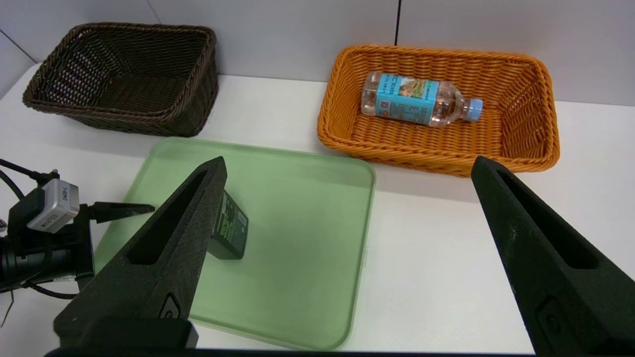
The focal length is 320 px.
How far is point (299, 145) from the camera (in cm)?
53.1
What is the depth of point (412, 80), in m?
0.480
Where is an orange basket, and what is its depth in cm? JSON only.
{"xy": [512, 135], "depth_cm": 46.0}
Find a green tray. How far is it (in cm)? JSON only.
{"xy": [276, 296], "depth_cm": 41.4}
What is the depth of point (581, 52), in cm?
44.5
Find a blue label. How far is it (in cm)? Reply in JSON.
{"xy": [407, 93], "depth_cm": 46.9}
